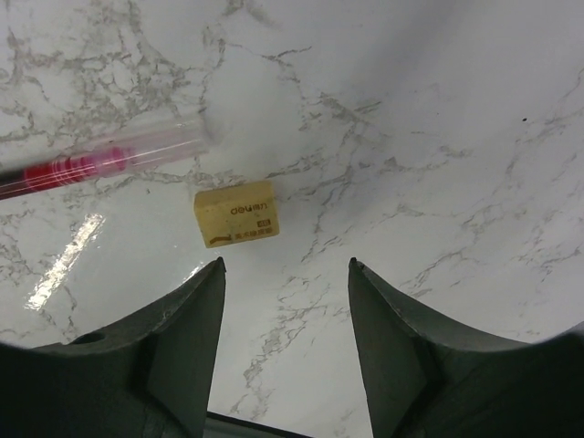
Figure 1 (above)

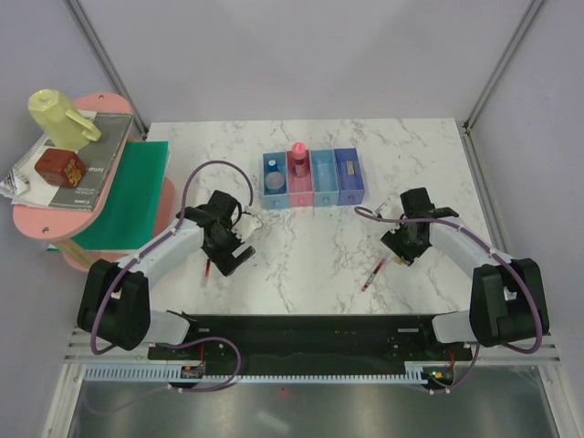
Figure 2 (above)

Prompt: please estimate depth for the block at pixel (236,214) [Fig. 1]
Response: 14.4 centimetres

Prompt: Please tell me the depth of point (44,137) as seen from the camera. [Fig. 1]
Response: 12.6 centimetres

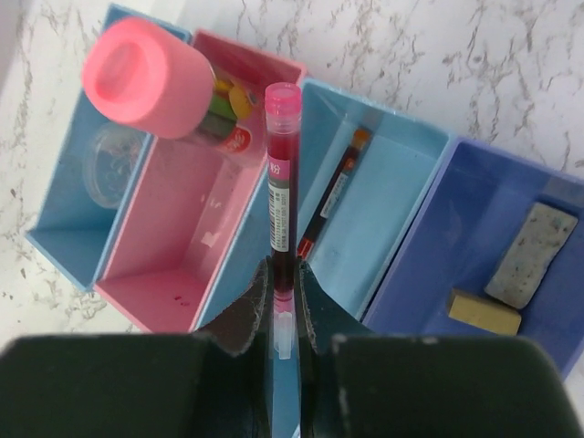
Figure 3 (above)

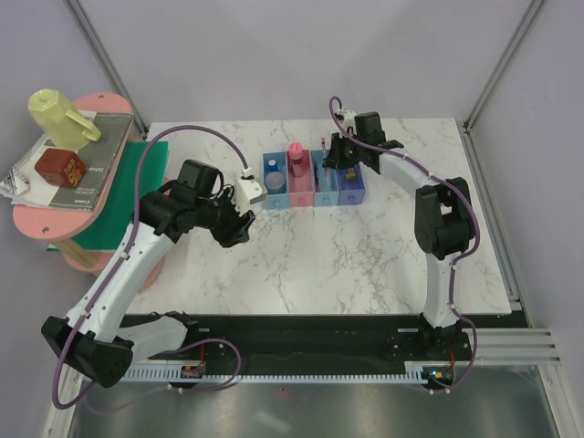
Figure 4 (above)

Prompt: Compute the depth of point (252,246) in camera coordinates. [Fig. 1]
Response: 17.2 centimetres

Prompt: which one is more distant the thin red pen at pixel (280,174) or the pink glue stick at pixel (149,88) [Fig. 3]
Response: the pink glue stick

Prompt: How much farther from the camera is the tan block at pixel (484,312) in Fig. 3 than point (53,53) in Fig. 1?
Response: 7.0 centimetres

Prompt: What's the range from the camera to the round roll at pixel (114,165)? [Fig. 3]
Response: 24.5 centimetres

